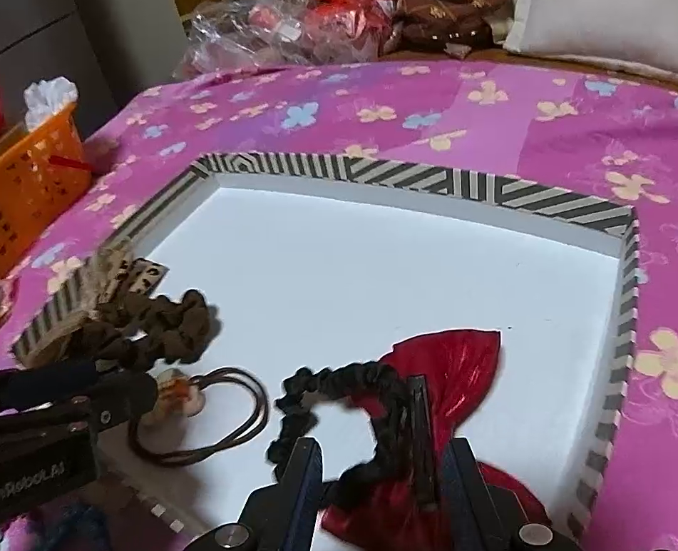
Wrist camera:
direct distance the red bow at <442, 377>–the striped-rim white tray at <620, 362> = 7.3 cm
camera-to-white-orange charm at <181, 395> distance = 20.9 cm
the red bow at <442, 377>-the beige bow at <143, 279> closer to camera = the red bow
